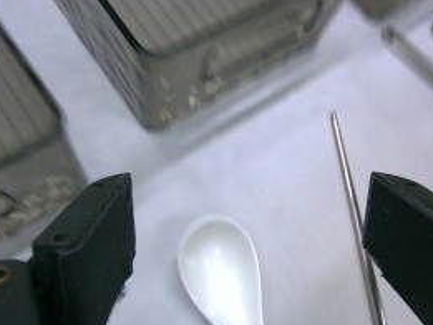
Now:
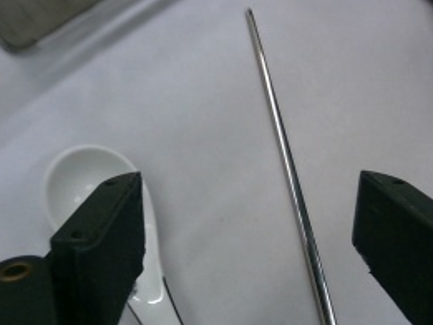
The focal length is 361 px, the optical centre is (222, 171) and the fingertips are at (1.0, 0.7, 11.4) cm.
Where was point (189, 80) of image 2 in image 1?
[285, 166]
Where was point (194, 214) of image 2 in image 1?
[286, 280]
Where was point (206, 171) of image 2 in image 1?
[297, 245]
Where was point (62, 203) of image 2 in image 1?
[194, 268]
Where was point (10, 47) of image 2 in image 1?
[147, 125]
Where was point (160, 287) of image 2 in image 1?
out of view
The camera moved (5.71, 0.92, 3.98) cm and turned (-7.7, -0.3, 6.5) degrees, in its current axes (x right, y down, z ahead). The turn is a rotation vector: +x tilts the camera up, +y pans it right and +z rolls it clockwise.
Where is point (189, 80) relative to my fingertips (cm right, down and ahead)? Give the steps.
In image 1: (285, 166)
Lens distortion: small
Corrected for the turn = (285, 166) rotated by (7.7, 0.3, -6.5) degrees = (284, 110)
Shift in x = 284 - 189 = 95 px
Pixels from centre = 284 - 222 = 62 px
Depth = (focal length · move right - pixels from centre · move ahead) / shift = (361 · 5.71 - 62 · 3.98) / 95 = (2061.31 - 246.76) / 95 = 1814.55 / 95 = 19.1 cm
Right of the camera = (x - centre x) · depth / focal length = (189 - 222) · 19.1 / 361 = -1.7 cm
Down from the camera = (y - centre y) · depth / focal length = (80 - 171) · 19.1 / 361 = -4.8 cm
From the fingertips = (right, down, depth) - fingertips = (-1.7, -4.8, 19.1) - (1.0, 0.7, 11.4) = (-2.7, -5.5, 7.7) cm
Between the fingers? no
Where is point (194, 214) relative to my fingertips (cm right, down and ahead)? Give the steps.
In image 1: (286, 280)
Lens distortion: small
Corrected for the turn = (286, 280) rotated by (7.7, 0.3, -6.5) degrees = (295, 221)
Shift in x = 295 - 194 = 101 px
Pixels from centre = 295 - 222 = 73 px
Depth = (focal length · move right - pixels from centre · move ahead) / shift = (361 · 5.71 - 73 · 3.98) / 101 = (2061.31 - 290.54) / 101 = 1770.77 / 101 = 17.5 cm
Right of the camera = (x - centre x) · depth / focal length = (194 - 222) · 17.5 / 361 = -1.4 cm
Down from the camera = (y - centre y) · depth / focal length = (214 - 171) · 17.5 / 361 = 2.1 cm
From the fingertips = (right, down, depth) - fingertips = (-1.4, 2.1, 17.5) - (1.0, 0.7, 11.4) = (-2.4, 1.4, 6.1) cm
Between the fingers? no
